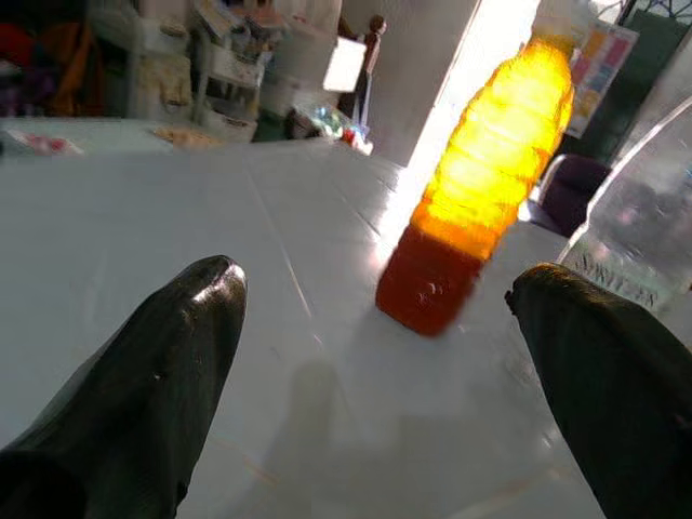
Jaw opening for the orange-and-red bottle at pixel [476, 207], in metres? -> Around 0.053 metres, I'd say.
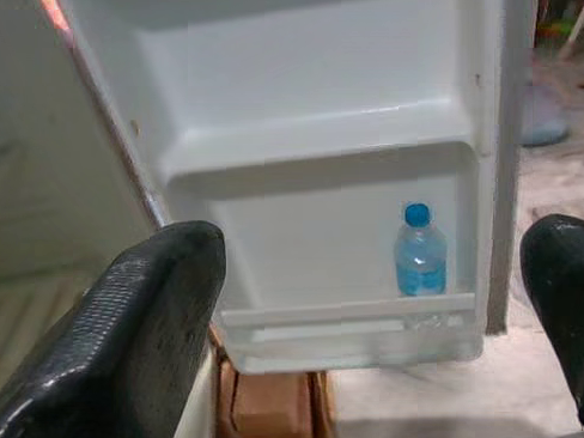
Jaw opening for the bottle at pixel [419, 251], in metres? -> Around 0.061 metres, I'd say.
